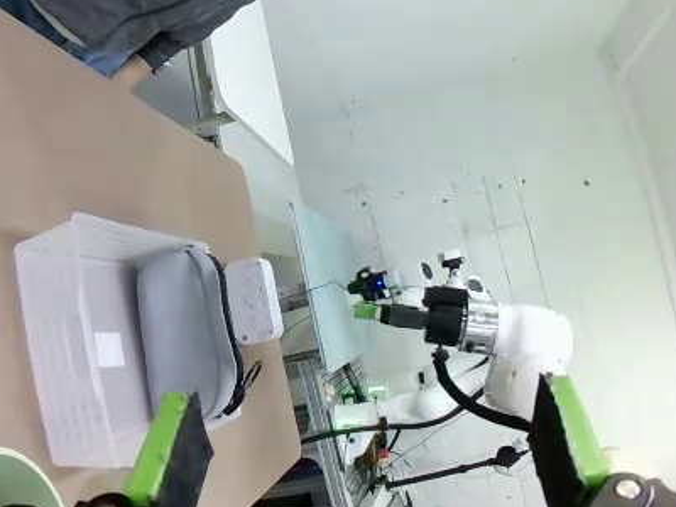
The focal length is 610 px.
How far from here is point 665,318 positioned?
3362 mm

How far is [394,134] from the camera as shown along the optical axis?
148.12 inches

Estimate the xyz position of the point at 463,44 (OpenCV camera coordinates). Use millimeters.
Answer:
(716, -1168, 3268)

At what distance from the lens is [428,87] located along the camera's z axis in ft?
12.21

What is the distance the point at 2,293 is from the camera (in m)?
0.45

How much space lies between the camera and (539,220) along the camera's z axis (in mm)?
3565

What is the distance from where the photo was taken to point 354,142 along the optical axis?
3.81 meters

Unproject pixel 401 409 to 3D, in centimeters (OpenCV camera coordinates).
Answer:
(23.1, 57.1, 218.0)

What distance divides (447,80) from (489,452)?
228.6 cm

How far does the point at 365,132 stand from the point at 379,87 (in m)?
0.32

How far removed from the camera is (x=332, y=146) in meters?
3.83

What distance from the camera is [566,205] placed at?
11.607ft

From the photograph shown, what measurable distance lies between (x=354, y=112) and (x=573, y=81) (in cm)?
142.3

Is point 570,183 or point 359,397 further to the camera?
point 570,183

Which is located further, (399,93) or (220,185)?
(399,93)

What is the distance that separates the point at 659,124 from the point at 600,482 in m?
3.54

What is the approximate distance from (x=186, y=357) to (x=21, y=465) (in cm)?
37.9

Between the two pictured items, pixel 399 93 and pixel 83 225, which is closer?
pixel 83 225

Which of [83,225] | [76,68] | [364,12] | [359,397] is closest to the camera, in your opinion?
[83,225]

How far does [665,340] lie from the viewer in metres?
3.35

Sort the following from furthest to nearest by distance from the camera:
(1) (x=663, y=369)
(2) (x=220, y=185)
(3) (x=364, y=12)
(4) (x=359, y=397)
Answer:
(1) (x=663, y=369)
(3) (x=364, y=12)
(4) (x=359, y=397)
(2) (x=220, y=185)

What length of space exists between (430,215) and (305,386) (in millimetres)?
1795

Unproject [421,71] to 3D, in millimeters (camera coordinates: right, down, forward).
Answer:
(503, -1077, 3518)
